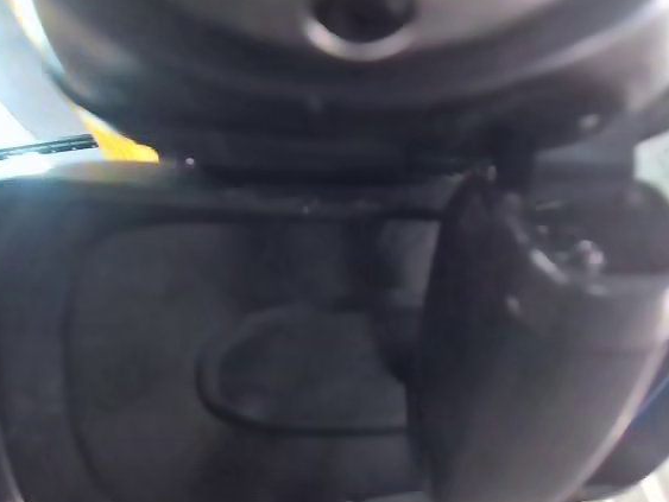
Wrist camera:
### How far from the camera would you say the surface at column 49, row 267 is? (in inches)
Roughly 2.7 inches.

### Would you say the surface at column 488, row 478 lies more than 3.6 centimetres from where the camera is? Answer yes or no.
Yes

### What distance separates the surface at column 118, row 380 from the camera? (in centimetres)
The depth is 7.6 centimetres.

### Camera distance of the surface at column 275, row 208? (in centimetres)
6.8 centimetres.

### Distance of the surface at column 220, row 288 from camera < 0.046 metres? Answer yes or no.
No

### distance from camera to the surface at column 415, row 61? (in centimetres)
The depth is 4.4 centimetres.

